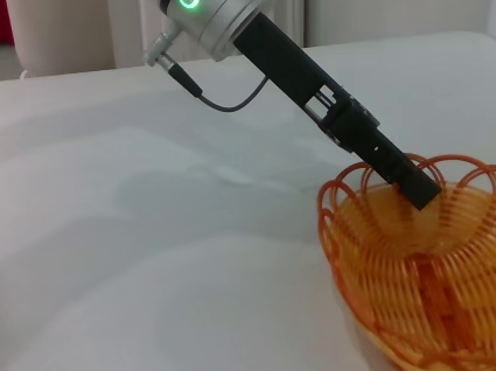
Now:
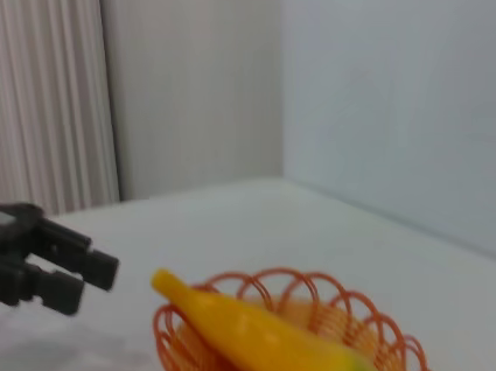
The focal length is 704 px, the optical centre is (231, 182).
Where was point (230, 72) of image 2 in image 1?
out of view
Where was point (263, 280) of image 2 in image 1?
[442, 155]
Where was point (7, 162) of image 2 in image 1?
out of view
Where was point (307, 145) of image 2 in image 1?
out of view
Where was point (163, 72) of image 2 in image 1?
out of view
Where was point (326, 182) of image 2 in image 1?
out of view
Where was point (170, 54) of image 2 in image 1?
out of view
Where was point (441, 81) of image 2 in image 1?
out of view
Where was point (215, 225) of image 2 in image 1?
[400, 85]
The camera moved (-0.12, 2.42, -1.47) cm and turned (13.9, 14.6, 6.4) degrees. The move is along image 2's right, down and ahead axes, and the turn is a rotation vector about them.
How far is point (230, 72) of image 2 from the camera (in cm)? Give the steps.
In image 1: out of view, so can't triangulate
Estimated depth ≈ 104.6 cm
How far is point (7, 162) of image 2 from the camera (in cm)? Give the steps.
In image 1: out of view, so can't triangulate
Estimated depth ≈ 151.2 cm
